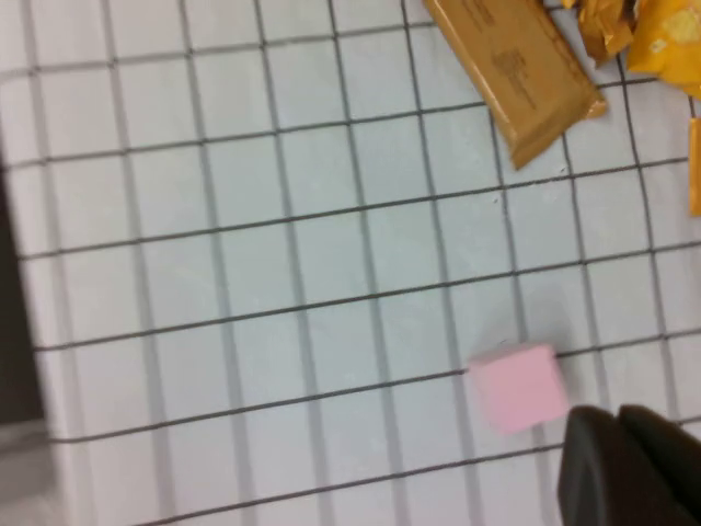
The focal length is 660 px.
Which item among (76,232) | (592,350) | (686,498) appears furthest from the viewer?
(592,350)

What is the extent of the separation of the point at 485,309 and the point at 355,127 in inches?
4.98

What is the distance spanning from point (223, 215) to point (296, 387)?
103 mm

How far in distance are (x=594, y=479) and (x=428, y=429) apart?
281 mm

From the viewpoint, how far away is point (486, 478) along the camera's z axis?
377 mm

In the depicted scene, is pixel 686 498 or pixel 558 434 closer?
pixel 686 498

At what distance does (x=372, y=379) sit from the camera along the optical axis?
37.1 cm

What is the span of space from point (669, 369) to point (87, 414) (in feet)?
1.08

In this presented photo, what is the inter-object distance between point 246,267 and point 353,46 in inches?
5.38

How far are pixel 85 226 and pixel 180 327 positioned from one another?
73 mm

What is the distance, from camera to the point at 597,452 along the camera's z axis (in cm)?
9.9

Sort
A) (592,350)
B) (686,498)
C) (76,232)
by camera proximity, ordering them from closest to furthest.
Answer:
(686,498) < (76,232) < (592,350)

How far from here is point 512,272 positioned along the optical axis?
0.38m

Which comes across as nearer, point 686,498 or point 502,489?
point 686,498

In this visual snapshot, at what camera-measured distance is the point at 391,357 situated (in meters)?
0.37

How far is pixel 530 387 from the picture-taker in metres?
0.34

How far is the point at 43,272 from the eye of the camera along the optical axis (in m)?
0.35

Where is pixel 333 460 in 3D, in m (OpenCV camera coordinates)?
(-0.008, 0.101, 0.369)

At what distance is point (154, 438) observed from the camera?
0.36 metres

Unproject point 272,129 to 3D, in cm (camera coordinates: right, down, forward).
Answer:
(-4.2, -8.2, 36.7)

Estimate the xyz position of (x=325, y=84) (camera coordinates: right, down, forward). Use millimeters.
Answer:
(-12, -107, 370)

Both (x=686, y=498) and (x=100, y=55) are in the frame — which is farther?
(x=100, y=55)

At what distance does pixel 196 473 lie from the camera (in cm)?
36.0
